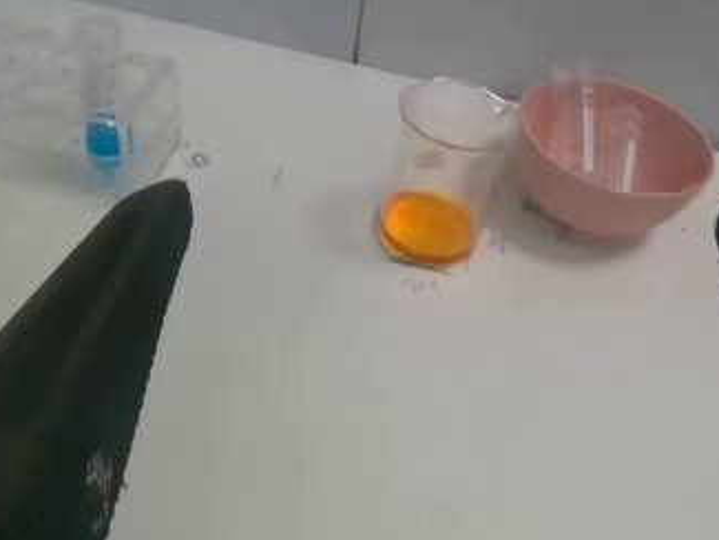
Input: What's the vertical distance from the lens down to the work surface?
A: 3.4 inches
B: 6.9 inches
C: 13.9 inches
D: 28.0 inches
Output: C
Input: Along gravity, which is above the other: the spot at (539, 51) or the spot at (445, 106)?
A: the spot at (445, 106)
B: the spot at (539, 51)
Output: A
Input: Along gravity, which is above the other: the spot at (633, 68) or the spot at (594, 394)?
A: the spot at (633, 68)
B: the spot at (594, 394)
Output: A
